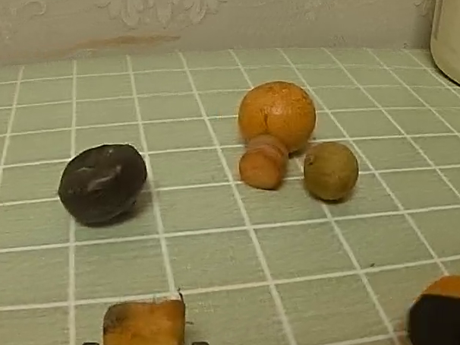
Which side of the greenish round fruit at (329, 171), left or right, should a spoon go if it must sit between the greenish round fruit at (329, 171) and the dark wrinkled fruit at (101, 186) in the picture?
left

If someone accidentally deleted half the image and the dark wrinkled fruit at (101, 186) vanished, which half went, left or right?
left

